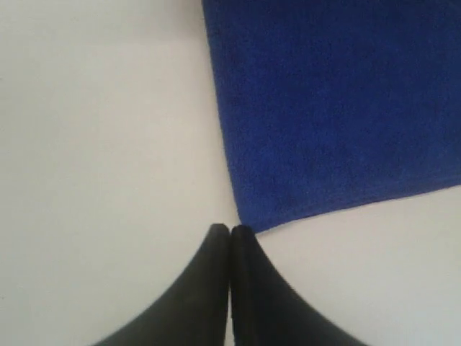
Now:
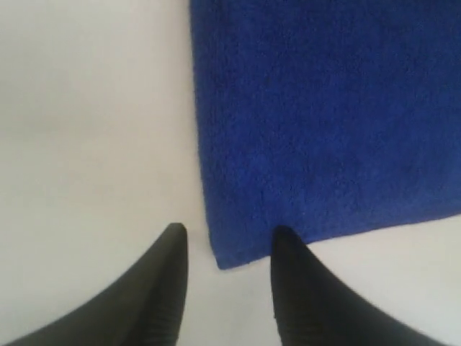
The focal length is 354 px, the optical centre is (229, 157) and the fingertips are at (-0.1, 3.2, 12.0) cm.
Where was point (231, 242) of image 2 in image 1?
[253, 215]
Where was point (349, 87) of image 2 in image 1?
[333, 96]
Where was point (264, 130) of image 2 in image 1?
[270, 132]
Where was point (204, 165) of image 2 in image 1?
[229, 160]
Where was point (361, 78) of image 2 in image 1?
[342, 88]
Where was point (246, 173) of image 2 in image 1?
[260, 164]
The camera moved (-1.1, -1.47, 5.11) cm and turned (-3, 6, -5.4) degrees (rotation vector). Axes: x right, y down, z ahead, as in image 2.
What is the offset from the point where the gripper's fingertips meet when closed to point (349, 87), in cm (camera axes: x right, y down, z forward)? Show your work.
Match in image 1: (333, 96)
Lens distortion: small
With the camera's turn undone = (333, 96) rotated by (3, -6, 5.4) degrees = (301, 87)
Parallax in x = 301 − 349 = -48 px
Pixels from centre = 301 − 229 = 72 px
Depth = (focal length × move right − pixels from centre × move ahead) ÷ parallax = (354 × (-1.1) − 72 × 5.11) ÷ (-48) = (-389.4 − 367.92) ÷ (-48) = -757.32 ÷ (-48) = 15.8 cm
Right of the camera = (x − centre x) × depth ÷ focal length = (349 − 229) × 15.8 ÷ 354 = 5.4 cm
Down from the camera = (y − centre y) × depth ÷ focal length = (87 − 157) × 15.8 ÷ 354 = -3.1 cm
From the fingertips = (right, down, depth) − fingertips = (5.4, -3.1, 15.8) − (-0.1, 3.2, 12.0) = (5.5, -6.3, 3.8) cm
Would the fingertips close on that exact spot? no
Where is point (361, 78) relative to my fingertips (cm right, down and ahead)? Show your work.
Match in image 1: (342, 88)
Lens distortion: small
With the camera's turn undone = (342, 88) rotated by (3, -6, 5.4) degrees = (310, 80)
Parallax in x = 310 − 361 = -51 px
Pixels from centre = 310 − 229 = 81 px
Depth = (focal length × move right − pixels from centre × move ahead) ÷ parallax = (354 × (-1.1) − 81 × 5.11) ÷ (-51) = (-389.4 − 413.91) ÷ (-51) = -803.31 ÷ (-51) = 15.8 cm
Right of the camera = (x − centre x) × depth ÷ focal length = (361 − 229) × 15.8 ÷ 354 = 5.9 cm
Down from the camera = (y − centre y) × depth ÷ focal length = (78 − 157) × 15.8 ÷ 354 = -3.5 cm
From the fingertips = (right, down, depth) − fingertips = (5.9, -3.5, 15.8) − (-0.1, 3.2, 12.0) = (6.0, -6.7, 3.8) cm
Would the fingertips close on that exact spot? no
